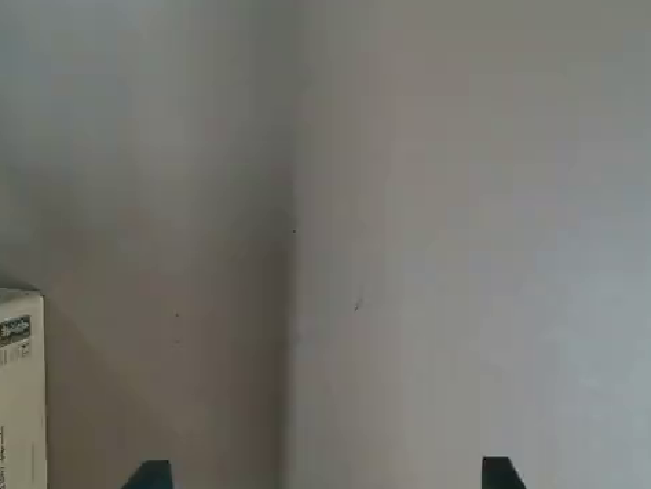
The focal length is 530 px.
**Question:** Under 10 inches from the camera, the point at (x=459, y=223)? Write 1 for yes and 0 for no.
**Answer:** 0

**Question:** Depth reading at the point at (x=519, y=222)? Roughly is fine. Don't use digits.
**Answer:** Twenty inches

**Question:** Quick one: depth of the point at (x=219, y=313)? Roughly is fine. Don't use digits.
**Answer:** Twenty-two inches

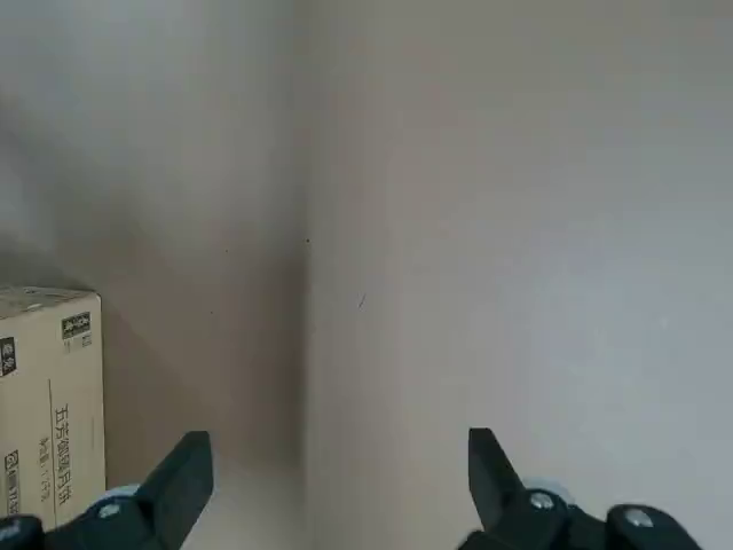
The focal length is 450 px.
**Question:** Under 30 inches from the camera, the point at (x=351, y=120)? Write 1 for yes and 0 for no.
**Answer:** 1

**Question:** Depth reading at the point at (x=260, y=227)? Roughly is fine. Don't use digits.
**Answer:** Twenty-one inches

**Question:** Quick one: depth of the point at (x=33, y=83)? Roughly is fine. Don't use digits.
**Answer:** Twenty-one inches

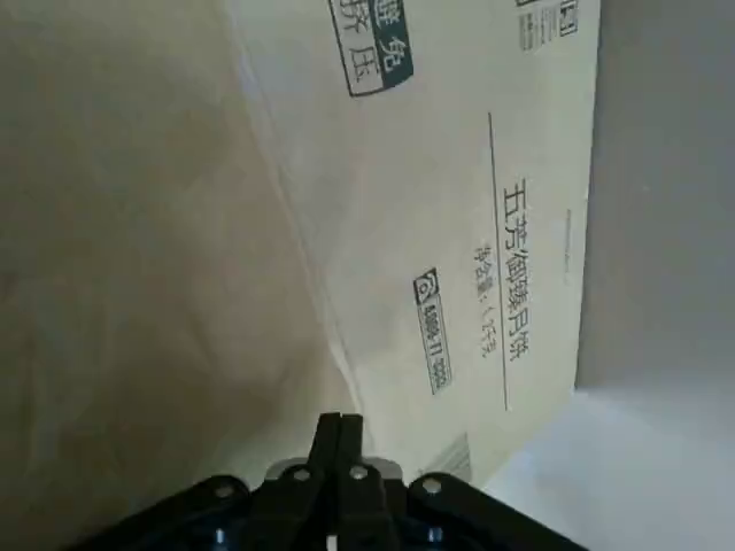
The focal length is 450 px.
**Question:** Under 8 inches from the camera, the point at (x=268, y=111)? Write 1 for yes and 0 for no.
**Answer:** 1

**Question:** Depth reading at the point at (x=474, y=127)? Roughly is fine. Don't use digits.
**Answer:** Seven inches

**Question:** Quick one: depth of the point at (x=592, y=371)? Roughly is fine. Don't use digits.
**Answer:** Fourteen inches

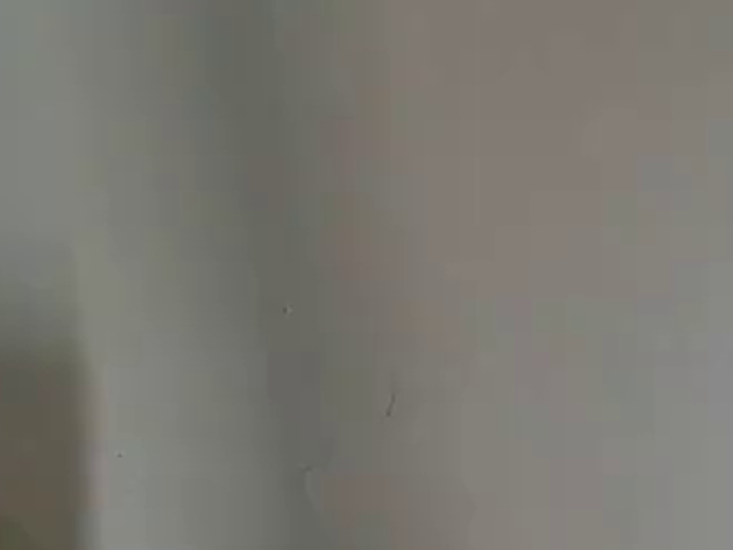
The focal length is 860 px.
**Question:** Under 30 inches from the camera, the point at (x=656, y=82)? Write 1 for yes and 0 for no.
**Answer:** 1

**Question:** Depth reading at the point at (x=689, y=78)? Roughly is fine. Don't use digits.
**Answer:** Twenty-three inches

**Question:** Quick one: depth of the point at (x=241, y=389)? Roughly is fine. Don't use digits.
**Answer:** Twenty-four inches

